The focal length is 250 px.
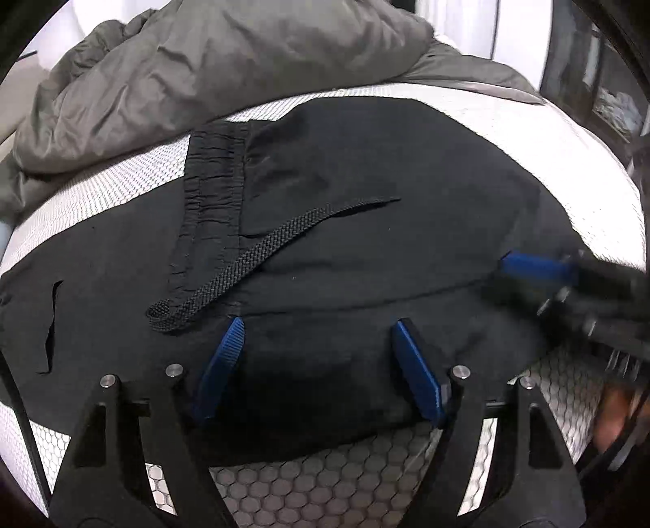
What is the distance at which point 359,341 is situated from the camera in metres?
0.101

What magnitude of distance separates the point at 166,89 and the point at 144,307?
370 millimetres

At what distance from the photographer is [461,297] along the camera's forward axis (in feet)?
0.355

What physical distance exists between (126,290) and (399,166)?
0.676 ft

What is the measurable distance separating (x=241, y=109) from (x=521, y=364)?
46.9 cm

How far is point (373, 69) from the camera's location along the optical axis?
364 millimetres

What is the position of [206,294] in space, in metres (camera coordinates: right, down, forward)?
(-0.055, 0.016, 0.113)

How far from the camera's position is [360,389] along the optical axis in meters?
0.091

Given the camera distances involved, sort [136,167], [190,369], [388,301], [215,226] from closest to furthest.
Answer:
1. [190,369]
2. [388,301]
3. [215,226]
4. [136,167]

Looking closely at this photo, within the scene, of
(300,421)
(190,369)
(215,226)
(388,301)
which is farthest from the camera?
(215,226)

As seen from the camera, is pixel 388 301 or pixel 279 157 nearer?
pixel 388 301

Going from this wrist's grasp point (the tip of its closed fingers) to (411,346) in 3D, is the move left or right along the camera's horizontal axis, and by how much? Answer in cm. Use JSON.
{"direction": "right", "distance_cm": 3.3}

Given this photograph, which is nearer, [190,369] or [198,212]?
[190,369]

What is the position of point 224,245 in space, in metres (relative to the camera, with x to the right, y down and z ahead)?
(-0.055, -0.009, 0.136)

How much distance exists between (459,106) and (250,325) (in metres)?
0.507

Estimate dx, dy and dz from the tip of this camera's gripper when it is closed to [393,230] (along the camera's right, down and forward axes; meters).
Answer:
(0.040, -0.051, 0.004)

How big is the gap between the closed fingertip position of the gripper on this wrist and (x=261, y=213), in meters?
0.074

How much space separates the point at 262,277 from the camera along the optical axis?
0.124 meters

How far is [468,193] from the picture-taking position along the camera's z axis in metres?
0.143

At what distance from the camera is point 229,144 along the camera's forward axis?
0.175 metres

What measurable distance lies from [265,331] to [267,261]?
0.036 meters

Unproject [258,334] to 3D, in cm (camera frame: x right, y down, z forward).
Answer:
(-2.8, 3.3, 10.8)

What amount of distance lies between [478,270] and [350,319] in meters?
0.073

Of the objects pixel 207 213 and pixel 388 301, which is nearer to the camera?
pixel 388 301

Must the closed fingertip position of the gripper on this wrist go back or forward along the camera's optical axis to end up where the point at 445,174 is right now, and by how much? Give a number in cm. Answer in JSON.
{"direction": "forward", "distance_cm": 2.4}

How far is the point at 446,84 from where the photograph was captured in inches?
16.13

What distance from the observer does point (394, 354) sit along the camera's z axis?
0.318 ft
